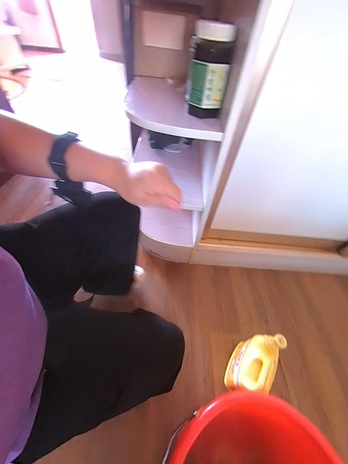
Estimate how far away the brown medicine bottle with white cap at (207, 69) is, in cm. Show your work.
Endpoints: (215, 21), (203, 118)
True size ≈ 22.6 cm
Size in pixels = √((215 - 203)² + (118 - 21)²) = 98 px
Focal length ≈ 180 px
Depth = focal length · true size / size in pixels = 180 · 22.6 / 98 = 41.5 cm
